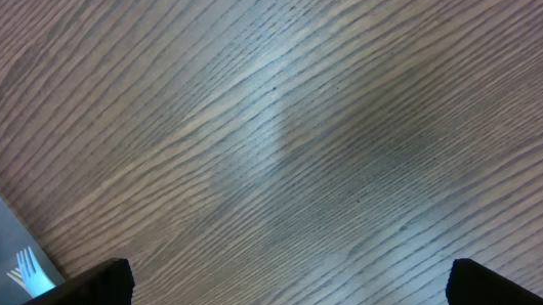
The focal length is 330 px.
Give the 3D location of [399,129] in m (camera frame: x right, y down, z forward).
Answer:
(0.095, -0.017, 0.244)

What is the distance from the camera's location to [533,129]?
9.08 inches

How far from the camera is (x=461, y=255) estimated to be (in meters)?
0.257

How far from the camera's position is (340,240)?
0.269m

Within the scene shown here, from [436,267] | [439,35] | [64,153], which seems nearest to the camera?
[439,35]

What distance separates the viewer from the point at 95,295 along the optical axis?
0.262ft

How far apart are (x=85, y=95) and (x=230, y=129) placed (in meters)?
0.121

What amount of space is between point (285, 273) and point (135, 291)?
14.1cm

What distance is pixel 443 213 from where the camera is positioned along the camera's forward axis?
253 millimetres

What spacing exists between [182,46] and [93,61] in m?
0.074

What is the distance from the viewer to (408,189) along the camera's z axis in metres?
0.253

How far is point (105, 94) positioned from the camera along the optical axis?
0.888 feet

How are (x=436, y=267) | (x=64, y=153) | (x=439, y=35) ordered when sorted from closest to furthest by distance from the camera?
(x=439, y=35) → (x=436, y=267) → (x=64, y=153)

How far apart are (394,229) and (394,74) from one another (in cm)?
12.1

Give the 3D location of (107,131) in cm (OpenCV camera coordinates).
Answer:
(-13.5, -1.7, 27.8)

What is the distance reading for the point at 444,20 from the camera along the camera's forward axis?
8.83 inches

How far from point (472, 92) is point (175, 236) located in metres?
0.262

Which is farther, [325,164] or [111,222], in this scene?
[111,222]

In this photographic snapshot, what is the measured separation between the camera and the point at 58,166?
0.291 meters

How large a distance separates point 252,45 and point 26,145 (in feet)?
0.702

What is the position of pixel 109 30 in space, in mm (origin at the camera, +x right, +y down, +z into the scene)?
(-124, -94, 259)

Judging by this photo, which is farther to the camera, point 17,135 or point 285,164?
point 17,135
